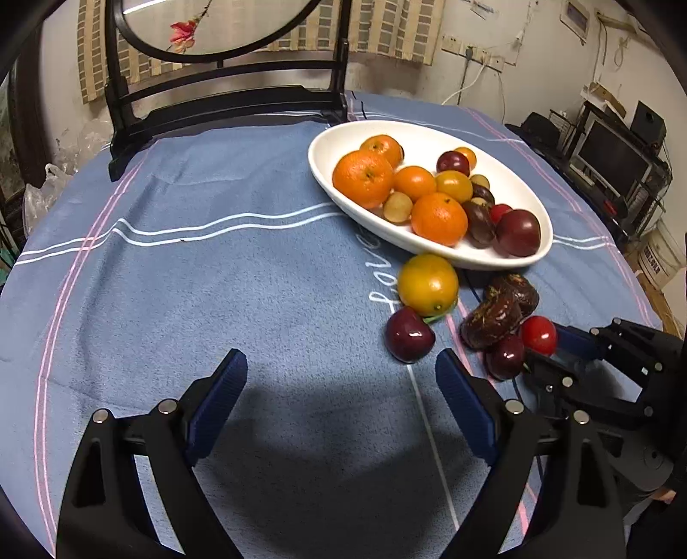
To move the view from the red tomato at 538,336 over to the yellow-orange citrus, should the frame pan right or left?
left
A hand sweeping in sideways from the left side of the frame would come level with which one first, the red tomato at 538,336 or the yellow-orange citrus?
the yellow-orange citrus
